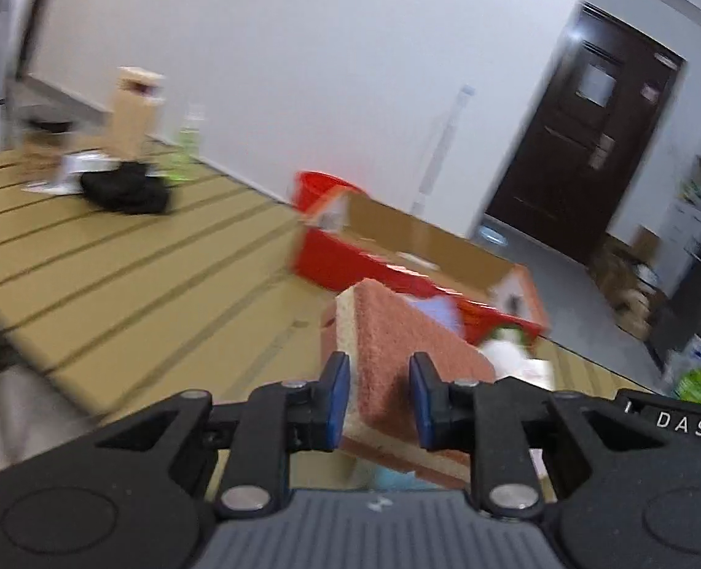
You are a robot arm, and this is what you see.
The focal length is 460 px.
Query: Farther one, the spot at pixel (635, 127) or the spot at pixel (649, 309)?
Result: I think the spot at pixel (635, 127).
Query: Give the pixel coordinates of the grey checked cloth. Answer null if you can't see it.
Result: null
